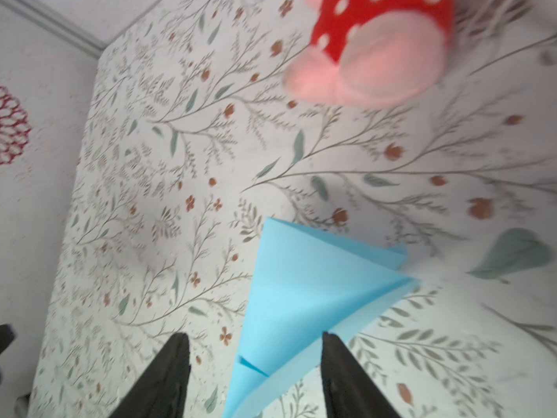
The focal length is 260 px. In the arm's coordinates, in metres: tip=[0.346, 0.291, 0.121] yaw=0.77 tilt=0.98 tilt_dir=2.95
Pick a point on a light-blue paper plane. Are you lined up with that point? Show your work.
Light-blue paper plane: pixel (326, 281)
Where the gripper would land if lowered straight down: (333, 324)
Offset right in the image ~ -0.001 m
Offset up in the image ~ 0.022 m
Image right, in the arm's axes = (cos(yaw), sin(yaw)) = (cos(0.77), sin(0.77)) = (0.718, 0.696)
Image up, in the arm's axes = (-sin(yaw), cos(yaw)) = (-0.696, 0.718)
Move = offset right * image right + offset up * image up = -0.001 * (0.718, 0.696) + 0.022 * (-0.696, 0.718) = (-0.016, 0.015) m
Target = tip + move = (0.346, 0.291) + (-0.016, 0.015) = (0.330, 0.306) m
Distance to move = sqrt((-0.016)**2 + 0.015**2) = 0.022 m
Lined up (within 0.02 m)? 0.022 >= 0.02, so no
